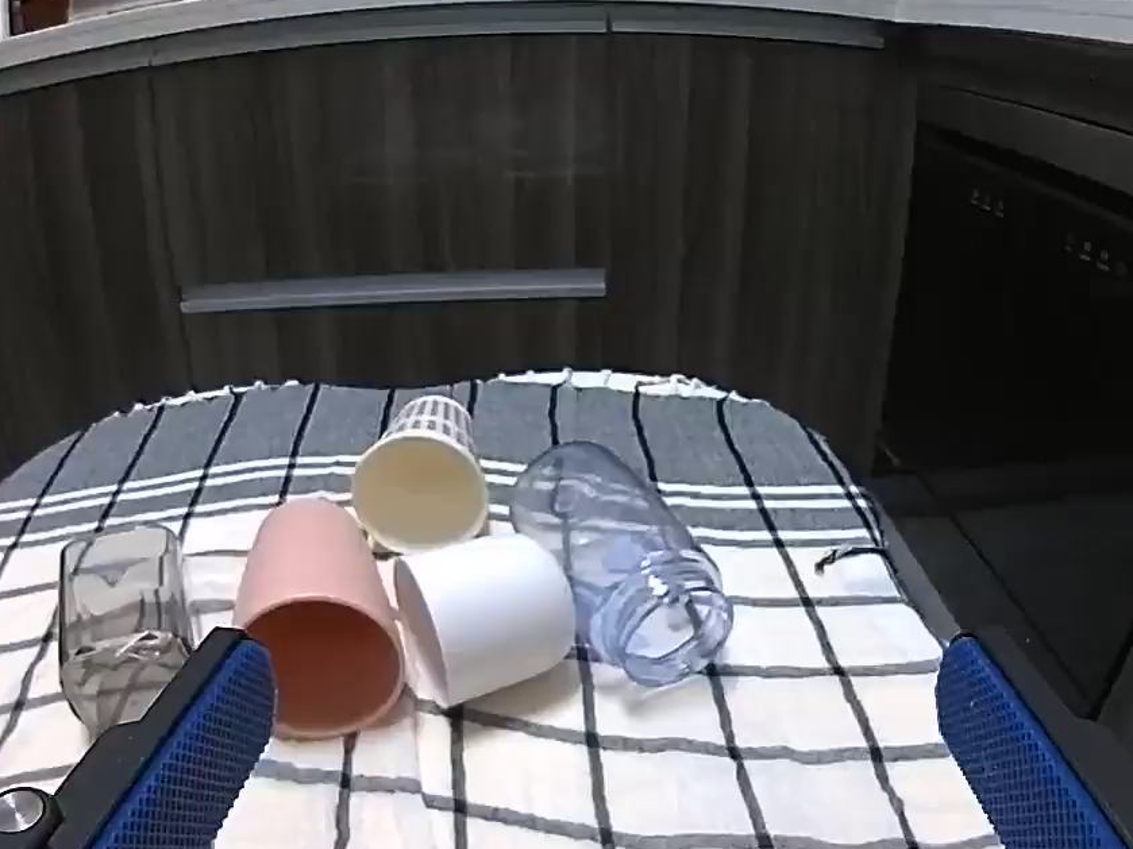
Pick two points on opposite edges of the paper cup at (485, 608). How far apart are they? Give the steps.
Actual span ≈ 6.2 cm
Edges: (467, 542), (506, 685)
Span in pixels = √((506 − 467)² + (685 − 542)²) = 148 px
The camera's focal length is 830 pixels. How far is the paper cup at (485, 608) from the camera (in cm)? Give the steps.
Depth = focal length × actual span / span in pixels = 830 × 6.2 / 148 = 34.8 cm
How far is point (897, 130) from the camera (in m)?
1.02
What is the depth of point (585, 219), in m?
1.05
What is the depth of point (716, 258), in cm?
108.2
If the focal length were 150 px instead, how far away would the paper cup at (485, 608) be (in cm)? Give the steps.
Depth = focal length × actual span / span in pixels = 150 × 6.2 / 148 = 6.3 cm
